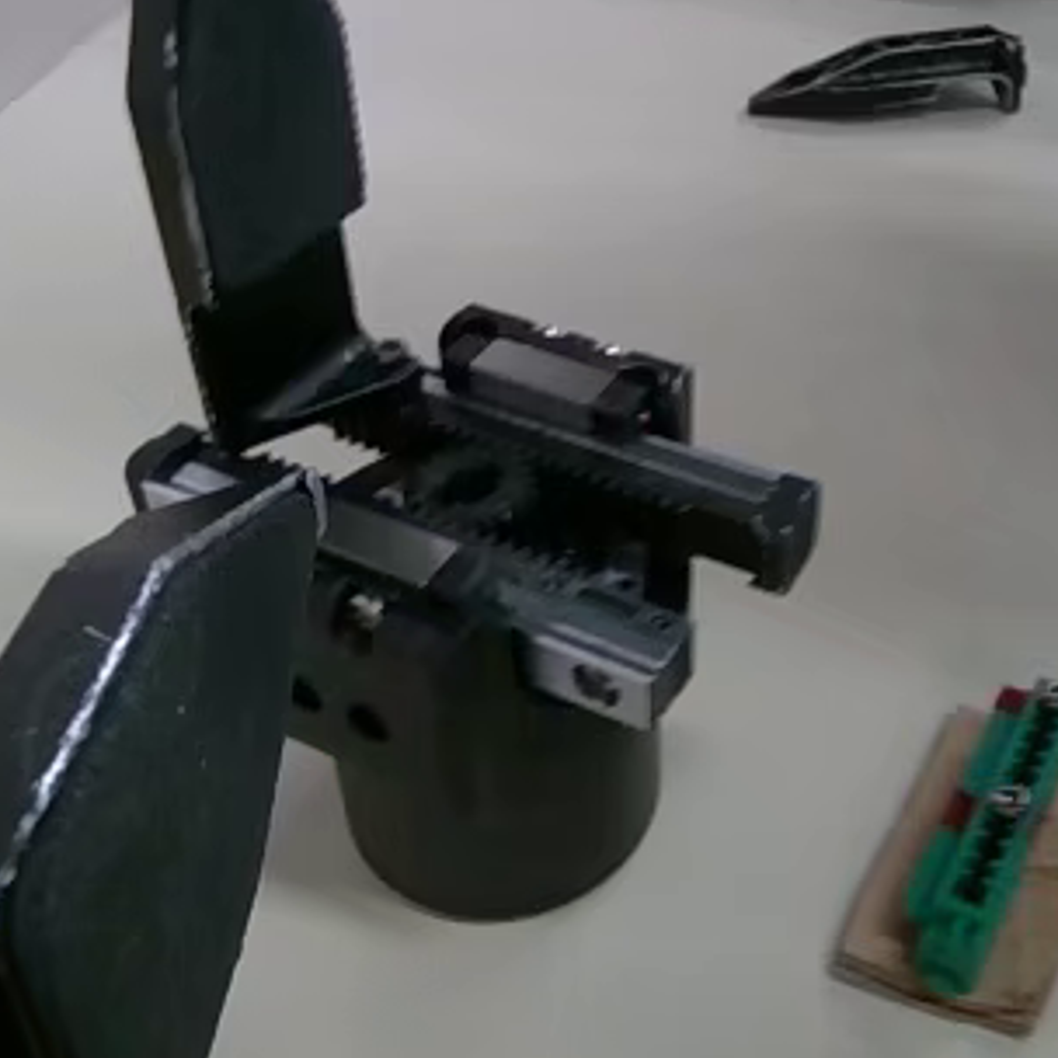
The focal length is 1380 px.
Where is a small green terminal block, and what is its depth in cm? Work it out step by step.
Pixel: (962, 889)
Endpoints: (922, 977), (1050, 683)
Span in pixels = √((1050 - 922)² + (977 - 683)²) = 321 px
True span ≈ 4.7 cm
Distance = focal length × true span / span in pixels = 1380 × 4.7 / 321 = 20.2 cm
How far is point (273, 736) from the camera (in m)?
0.091
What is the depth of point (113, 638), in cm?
7.1
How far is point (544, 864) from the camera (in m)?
0.187
